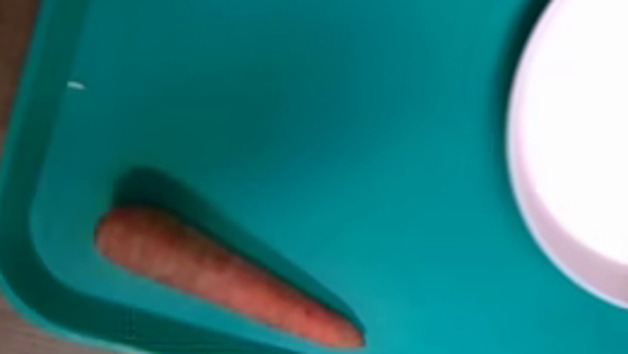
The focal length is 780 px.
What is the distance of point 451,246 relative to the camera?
0.363m

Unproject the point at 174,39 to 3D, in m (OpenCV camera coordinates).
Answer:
(-0.056, -0.057, 0.331)

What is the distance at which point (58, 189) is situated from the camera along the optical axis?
35.1 centimetres

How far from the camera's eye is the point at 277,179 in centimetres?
35.1

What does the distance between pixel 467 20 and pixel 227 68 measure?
10.4 cm

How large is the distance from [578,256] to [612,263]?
0.020 m

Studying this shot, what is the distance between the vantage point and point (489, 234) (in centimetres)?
36.1

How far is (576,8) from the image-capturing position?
0.321 meters

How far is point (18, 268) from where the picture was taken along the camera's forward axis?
1.149 ft

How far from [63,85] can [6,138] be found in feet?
0.099

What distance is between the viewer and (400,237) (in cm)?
36.1

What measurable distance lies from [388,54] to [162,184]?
0.113 meters

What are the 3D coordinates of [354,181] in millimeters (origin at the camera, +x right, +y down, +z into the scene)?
(19, 2, 352)

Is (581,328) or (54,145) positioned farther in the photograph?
(581,328)

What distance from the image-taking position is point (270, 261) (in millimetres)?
364

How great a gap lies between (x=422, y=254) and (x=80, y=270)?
15.1 cm

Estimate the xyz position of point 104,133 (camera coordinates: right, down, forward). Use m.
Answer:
(-0.086, -0.019, 0.343)

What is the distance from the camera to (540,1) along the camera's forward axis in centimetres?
32.6

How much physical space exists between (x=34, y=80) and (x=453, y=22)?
171 millimetres
